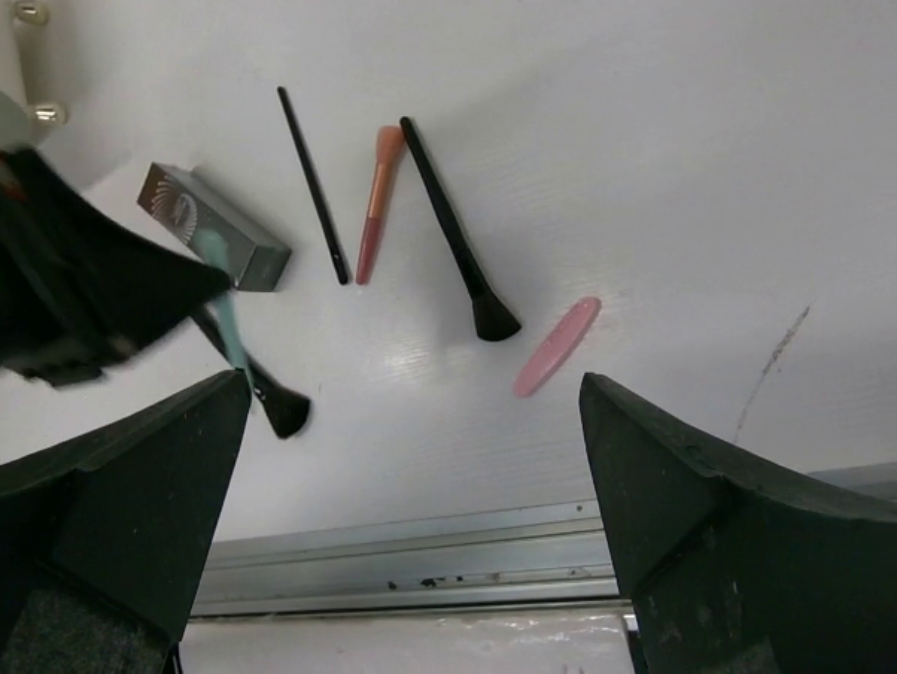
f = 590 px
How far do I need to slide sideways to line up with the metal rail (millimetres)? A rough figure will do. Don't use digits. Eighteen millimetres right.
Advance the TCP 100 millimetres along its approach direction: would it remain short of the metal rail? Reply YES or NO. NO.
